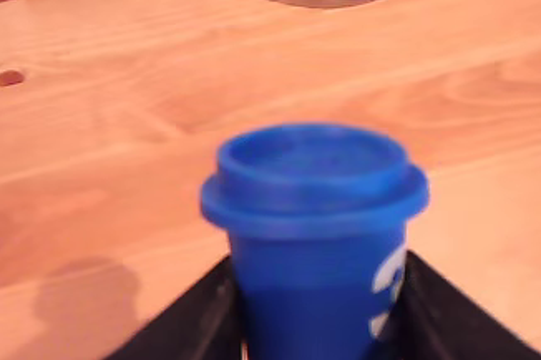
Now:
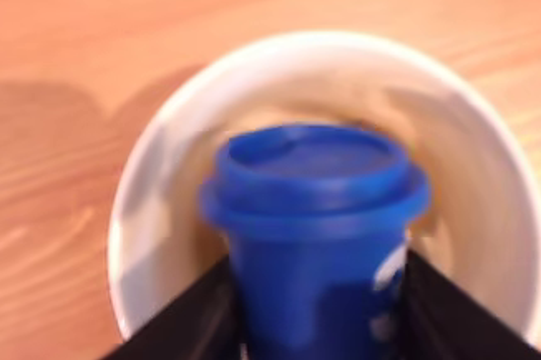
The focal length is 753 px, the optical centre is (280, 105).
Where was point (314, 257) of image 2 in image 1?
moved
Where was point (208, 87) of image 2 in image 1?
out of view
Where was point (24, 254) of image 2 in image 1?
out of view
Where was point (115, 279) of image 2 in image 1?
out of view
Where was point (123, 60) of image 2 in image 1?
out of view
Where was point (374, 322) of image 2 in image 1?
moved
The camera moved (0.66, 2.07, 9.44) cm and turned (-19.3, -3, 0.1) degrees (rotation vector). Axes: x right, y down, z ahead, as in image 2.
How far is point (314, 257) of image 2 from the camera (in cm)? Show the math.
Match in image 1: it moved, so can't triangulate
Depth ≈ 10.2 cm
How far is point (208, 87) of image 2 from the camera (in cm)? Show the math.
Match in image 1: out of view, so can't triangulate
Depth ≈ 14.5 cm
